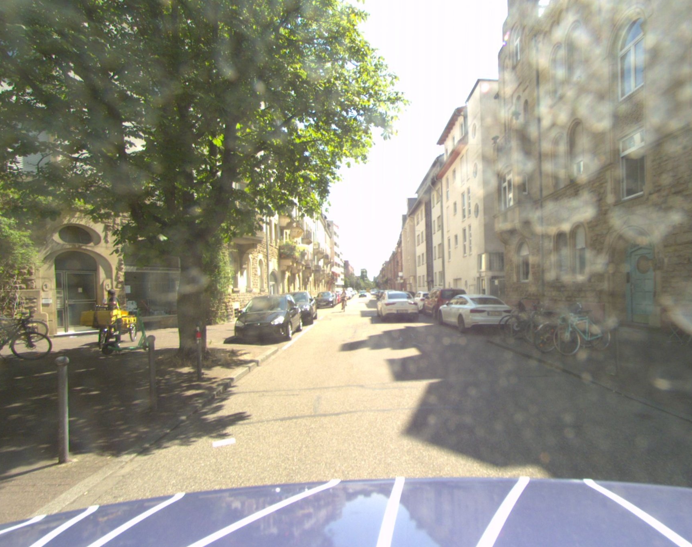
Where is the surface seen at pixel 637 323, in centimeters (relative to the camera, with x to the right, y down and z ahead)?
(923, 156, 1022)

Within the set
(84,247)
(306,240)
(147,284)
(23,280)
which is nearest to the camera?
(23,280)

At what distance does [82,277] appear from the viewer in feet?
50.5

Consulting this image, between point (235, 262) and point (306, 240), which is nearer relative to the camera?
point (235, 262)

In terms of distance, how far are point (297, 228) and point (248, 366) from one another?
31298 mm

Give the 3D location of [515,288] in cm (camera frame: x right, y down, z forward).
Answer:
(916, 79, 1843)

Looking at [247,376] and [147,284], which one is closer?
[247,376]

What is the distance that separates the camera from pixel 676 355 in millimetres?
6749

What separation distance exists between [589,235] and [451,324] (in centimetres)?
596

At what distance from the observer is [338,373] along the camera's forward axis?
7.63 m

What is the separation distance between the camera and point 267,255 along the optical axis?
28458 mm

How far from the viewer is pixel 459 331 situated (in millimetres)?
12669

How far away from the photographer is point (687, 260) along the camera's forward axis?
805 centimetres

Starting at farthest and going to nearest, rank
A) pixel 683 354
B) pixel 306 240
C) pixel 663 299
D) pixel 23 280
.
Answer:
pixel 306 240 > pixel 23 280 > pixel 663 299 > pixel 683 354

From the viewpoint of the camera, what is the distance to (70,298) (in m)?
15.0

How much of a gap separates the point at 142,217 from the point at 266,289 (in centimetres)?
2031

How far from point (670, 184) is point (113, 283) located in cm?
1905

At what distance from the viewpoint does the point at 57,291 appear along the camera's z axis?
14741mm

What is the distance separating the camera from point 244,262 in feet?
73.1

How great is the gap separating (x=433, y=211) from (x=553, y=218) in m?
25.3

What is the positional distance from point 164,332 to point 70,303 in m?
3.24

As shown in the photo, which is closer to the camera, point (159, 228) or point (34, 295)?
point (159, 228)

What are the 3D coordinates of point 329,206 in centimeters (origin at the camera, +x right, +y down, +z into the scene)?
(-37, -194, 1110)
